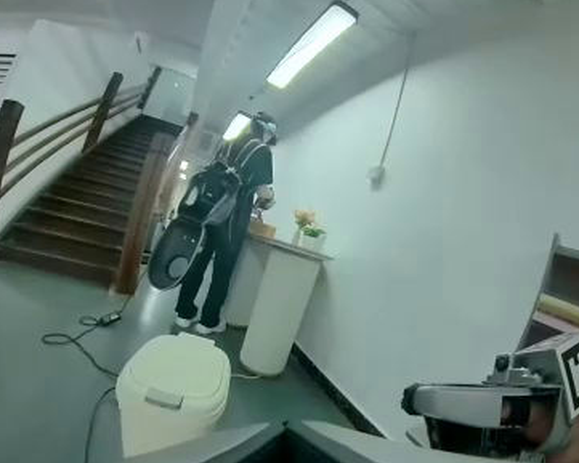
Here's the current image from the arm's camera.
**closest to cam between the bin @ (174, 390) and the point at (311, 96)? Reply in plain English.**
Of the bin @ (174, 390) and the point at (311, 96), the shallower in depth is the bin @ (174, 390).

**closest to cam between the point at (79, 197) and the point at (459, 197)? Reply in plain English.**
Of the point at (79, 197) and the point at (459, 197), the shallower in depth is the point at (459, 197).

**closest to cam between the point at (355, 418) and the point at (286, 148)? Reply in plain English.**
Of the point at (355, 418) and the point at (286, 148), the shallower in depth is the point at (355, 418).

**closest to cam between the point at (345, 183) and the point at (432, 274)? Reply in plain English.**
Of the point at (345, 183) and the point at (432, 274), the shallower in depth is the point at (432, 274).

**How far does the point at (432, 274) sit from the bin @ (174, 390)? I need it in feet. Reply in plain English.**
A string stretched from the bin @ (174, 390) to the point at (432, 274) would measure 3.5 feet.

